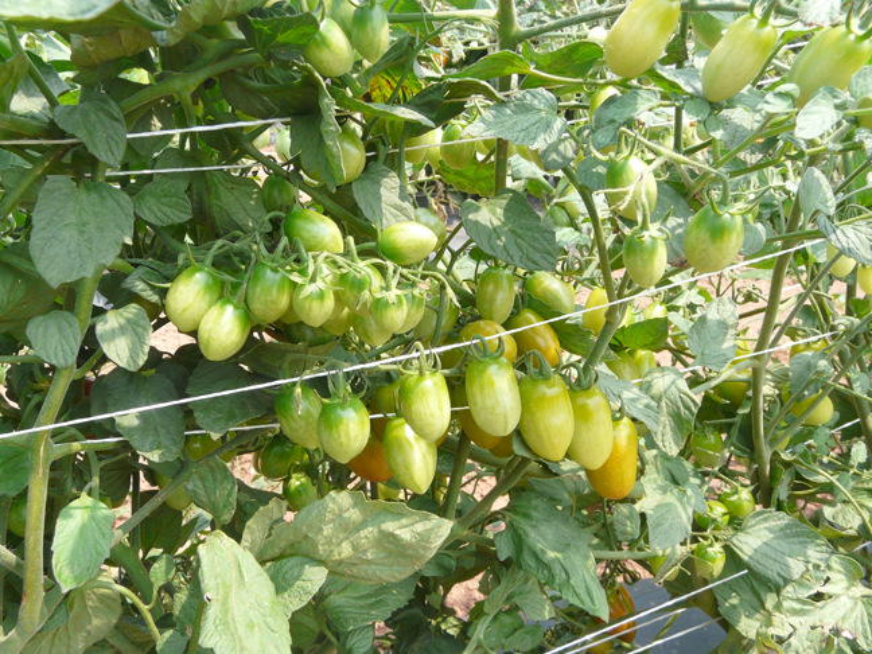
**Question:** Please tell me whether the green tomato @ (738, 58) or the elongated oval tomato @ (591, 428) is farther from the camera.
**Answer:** elongated oval tomato

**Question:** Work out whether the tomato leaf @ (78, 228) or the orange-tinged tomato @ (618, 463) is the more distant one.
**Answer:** orange-tinged tomato

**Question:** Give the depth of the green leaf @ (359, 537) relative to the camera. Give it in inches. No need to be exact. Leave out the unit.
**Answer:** 24

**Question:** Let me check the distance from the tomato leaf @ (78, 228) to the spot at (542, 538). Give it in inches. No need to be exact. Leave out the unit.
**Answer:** 14

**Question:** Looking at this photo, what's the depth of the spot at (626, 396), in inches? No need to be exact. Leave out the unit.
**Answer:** 25

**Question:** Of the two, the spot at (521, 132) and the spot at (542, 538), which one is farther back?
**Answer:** spot at (542, 538)

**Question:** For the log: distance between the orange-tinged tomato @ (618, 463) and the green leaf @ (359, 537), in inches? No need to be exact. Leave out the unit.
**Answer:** 7

